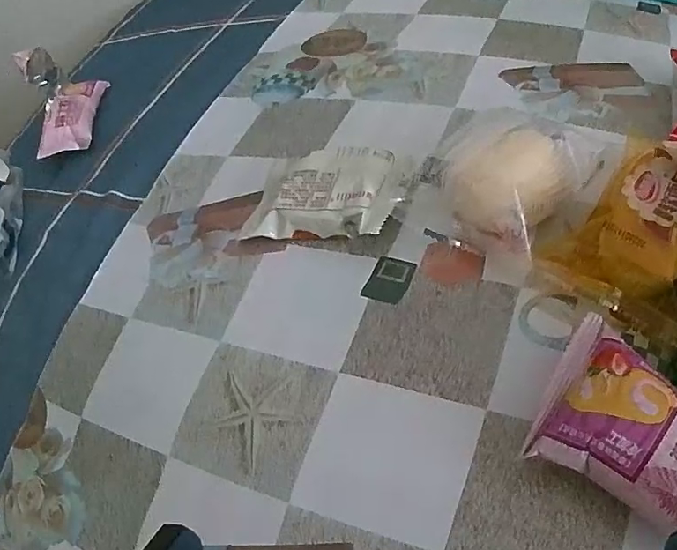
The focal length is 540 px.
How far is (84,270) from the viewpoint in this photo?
1.069 feet

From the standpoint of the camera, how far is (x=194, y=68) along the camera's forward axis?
44.1 cm

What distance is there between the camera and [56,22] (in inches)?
29.51

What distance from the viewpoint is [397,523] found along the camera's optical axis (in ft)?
0.623

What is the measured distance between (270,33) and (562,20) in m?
0.240

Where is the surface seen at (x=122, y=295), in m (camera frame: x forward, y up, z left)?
(0.301, -0.008, 0.128)

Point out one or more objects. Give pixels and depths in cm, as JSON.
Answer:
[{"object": "pink packet", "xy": [662, 453], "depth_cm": 14.4}]

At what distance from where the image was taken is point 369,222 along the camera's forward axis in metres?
0.256

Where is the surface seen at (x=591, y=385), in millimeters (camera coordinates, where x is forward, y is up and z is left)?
(170, -37, -87)

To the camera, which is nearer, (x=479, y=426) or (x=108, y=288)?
(x=479, y=426)

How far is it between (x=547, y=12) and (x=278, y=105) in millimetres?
219

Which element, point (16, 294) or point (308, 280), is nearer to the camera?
point (308, 280)

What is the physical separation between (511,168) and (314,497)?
0.520 ft

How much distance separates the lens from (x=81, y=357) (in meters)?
0.284

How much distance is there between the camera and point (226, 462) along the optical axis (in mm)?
224

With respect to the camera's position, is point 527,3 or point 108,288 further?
point 527,3

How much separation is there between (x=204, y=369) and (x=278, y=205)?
0.298ft

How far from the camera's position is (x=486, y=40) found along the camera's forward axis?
0.360 meters
